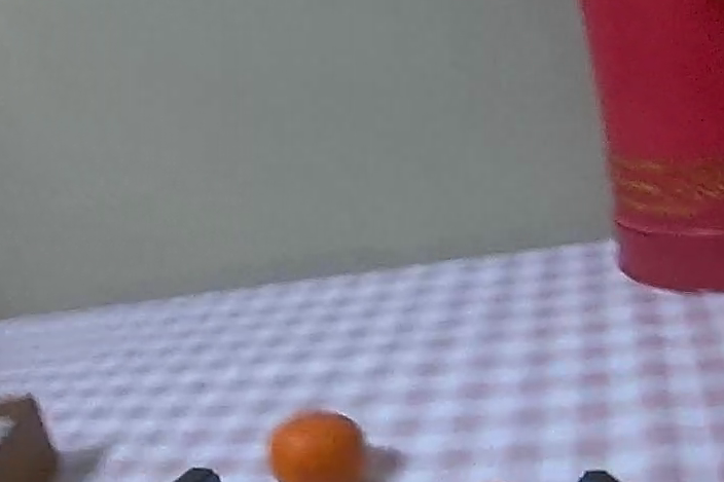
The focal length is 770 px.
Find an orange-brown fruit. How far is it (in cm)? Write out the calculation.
Pixel: (317, 450)
Edges: (269, 456), (365, 456)
Span in pixels = 365 − 269 = 96 px
Physical span ≈ 3.9 cm
Distance = focal length × physical span ÷ span in pixels = 770 × 3.9 ÷ 96 = 31.3 cm
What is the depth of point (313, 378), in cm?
43.8
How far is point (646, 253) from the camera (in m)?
0.444
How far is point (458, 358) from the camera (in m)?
0.420
